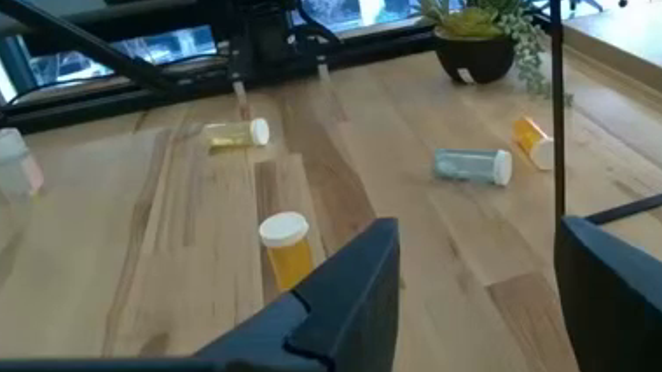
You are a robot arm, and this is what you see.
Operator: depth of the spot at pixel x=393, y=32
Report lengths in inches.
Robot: approximately 30.7 in
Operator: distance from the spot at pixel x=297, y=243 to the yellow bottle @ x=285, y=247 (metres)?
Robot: approximately 0.007 m
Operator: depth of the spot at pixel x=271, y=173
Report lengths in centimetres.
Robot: approximately 53.1 cm
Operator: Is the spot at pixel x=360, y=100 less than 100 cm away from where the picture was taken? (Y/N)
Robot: Y
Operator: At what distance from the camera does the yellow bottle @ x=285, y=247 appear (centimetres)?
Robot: approximately 32.7 cm
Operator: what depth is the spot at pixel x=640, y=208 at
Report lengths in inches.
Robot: approximately 14.8 in
